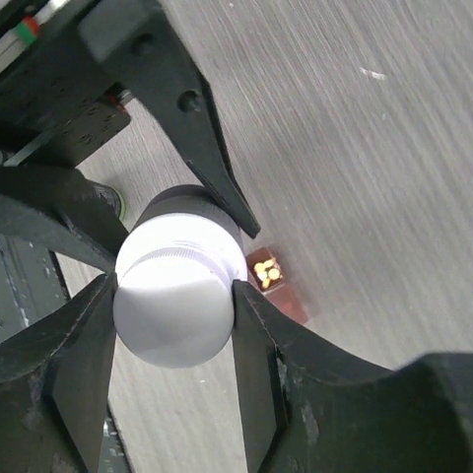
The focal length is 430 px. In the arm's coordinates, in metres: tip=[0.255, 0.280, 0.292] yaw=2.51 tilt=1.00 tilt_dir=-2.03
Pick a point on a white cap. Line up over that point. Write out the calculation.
White cap: pixel (179, 266)
Where the gripper would land: (172, 286)
Offset right in the image: about 0.007 m
Offset up in the image: about 0.007 m
Image right, in the arm's axes = (cos(yaw), sin(yaw)) = (cos(2.51), sin(2.51)) = (-0.807, 0.590)
Image up, in the arm's axes = (-sin(yaw), cos(yaw)) = (-0.590, -0.807)
Move = offset right * image right + offset up * image up = 0.007 * (-0.807, 0.590) + 0.007 * (-0.590, -0.807) = (-0.010, -0.002) m
Goal = tip + move = (0.255, 0.280) + (-0.010, -0.002) = (0.245, 0.278) m
Distance to move = sqrt((-0.010)^2 + (-0.002)^2) = 0.010 m
Already lined up (within 0.02 m)? 0.010 < 0.02, so yes
